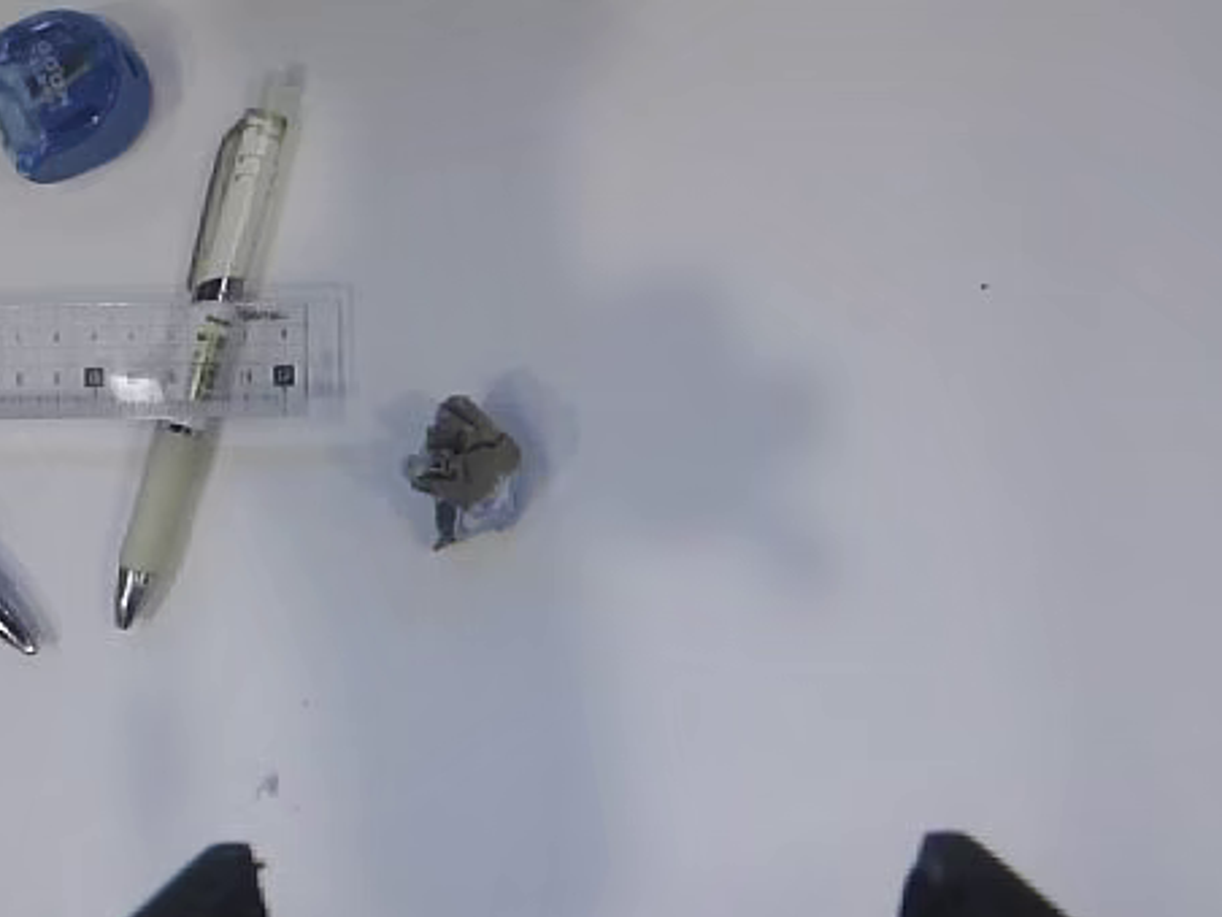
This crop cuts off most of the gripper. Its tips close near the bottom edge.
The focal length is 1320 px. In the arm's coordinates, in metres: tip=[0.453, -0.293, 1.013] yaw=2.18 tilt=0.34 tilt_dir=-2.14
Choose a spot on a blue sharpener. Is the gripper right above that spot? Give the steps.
Blue sharpener: at (68, 93)
Spot straight below the gripper: (674, 603)
Gap right in the picture ≈ -0.154 m
Gap up in the picture ≈ 0.129 m
Picture right, in the arm's axes = (cos(yaw), sin(yaw)) = (cos(2.18), sin(2.18)) = (-0.572, 0.820)
Picture up, in the arm's axes = (-sin(yaw), cos(yaw)) = (-0.820, -0.572)
Move = gap right × picture right + gap up × picture up = -0.154 × (-0.572, 0.820) + 0.129 × (-0.820, -0.572) = (-0.018, -0.200) m
Target = tip + move = (0.453, -0.293) + (-0.018, -0.200) = (0.435, -0.493) m
Distance to move = √((-0.018)² + (-0.200)²) = 0.201 m
Lined up (within 0.02 m)? 0.201 ≥ 0.02, so no
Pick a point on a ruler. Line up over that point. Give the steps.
Ruler: at (114, 358)
Spot straight below the gripper: (674, 603)
Gap right in the picture ≈ -0.144 m
Gap up in the picture ≈ 0.063 m
Picture right, in the arm's axes = (cos(yaw), sin(yaw)) = (cos(2.18), sin(2.18)) = (-0.572, 0.820)
Picture up, in the arm's axes = (-sin(yaw), cos(yaw)) = (-0.820, -0.572)
Move = gap right × picture right + gap up × picture up = -0.144 × (-0.572, 0.820) + 0.063 × (-0.820, -0.572) = (0.031, -0.154) m
Target = tip + move = (0.453, -0.293) + (0.031, -0.154) = (0.484, -0.447) m
Distance to move = √(0.031² + (-0.154)²) = 0.157 m
Lined up before moving (within 0.02 m)? 0.157 ≥ 0.02, so no
